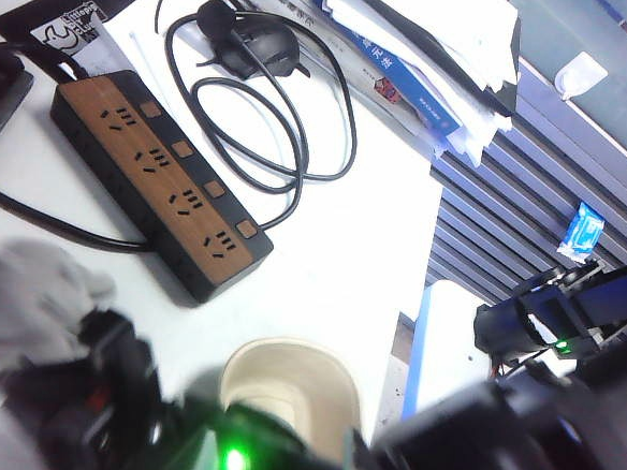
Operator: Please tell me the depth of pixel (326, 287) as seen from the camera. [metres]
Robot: Somewhere near 0.458 m.
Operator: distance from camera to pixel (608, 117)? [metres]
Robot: About 0.853 m from the camera.
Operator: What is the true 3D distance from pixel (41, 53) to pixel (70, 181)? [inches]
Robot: About 4.8 in.
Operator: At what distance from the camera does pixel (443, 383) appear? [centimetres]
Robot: Roughly 47.9 cm.
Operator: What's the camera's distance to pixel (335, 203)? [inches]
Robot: Looks like 20.3 in.
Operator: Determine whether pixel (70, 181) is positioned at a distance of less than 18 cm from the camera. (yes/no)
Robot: no
